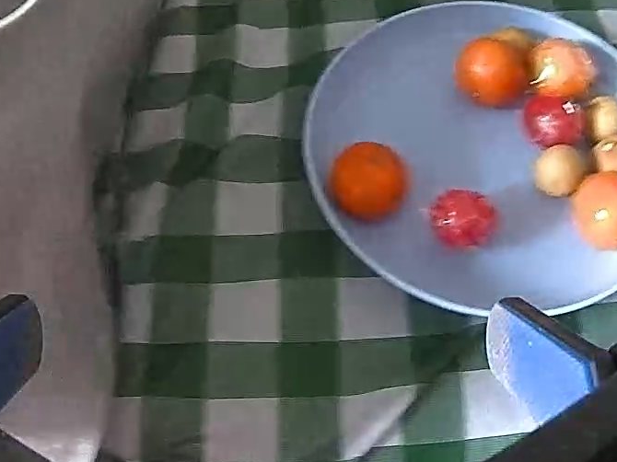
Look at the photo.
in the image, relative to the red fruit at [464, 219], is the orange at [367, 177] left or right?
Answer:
Left.
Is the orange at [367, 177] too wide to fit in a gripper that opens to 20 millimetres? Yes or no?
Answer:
Yes.
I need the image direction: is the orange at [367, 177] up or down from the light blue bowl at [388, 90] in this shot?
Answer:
Down.
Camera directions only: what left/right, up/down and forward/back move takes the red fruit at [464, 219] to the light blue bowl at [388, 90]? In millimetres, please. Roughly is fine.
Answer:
Left: 24 millimetres, then up: 62 millimetres, then forward: 66 millimetres.
